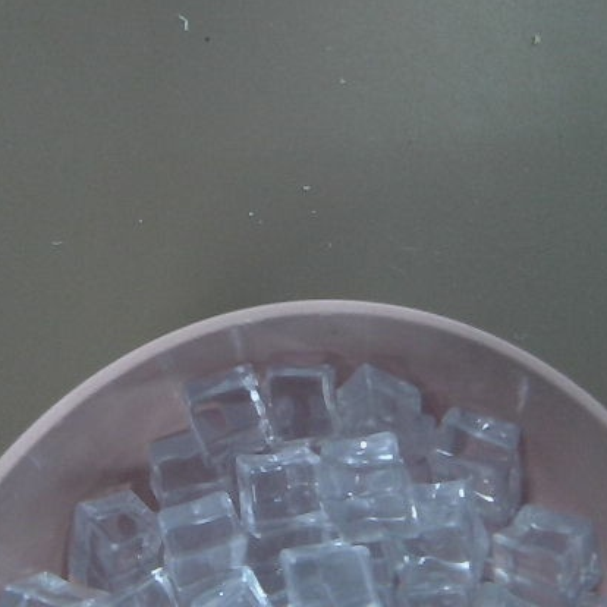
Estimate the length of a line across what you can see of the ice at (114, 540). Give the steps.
Actual size ≈ 2.6 cm
Edges: (71, 540), (160, 540)
Size in the image = 160 − 71 = 89 px
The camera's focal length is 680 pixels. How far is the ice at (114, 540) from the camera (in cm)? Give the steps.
Depth = focal length × actual size / size in the image = 680 × 2.6 / 89 = 19.9 cm
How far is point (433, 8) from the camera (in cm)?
29.9
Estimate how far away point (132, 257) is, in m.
0.261
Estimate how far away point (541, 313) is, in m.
0.278
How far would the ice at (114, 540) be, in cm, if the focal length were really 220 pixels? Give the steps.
Depth = focal length × actual size / size in the image = 220 × 2.6 / 89 = 6.4 cm
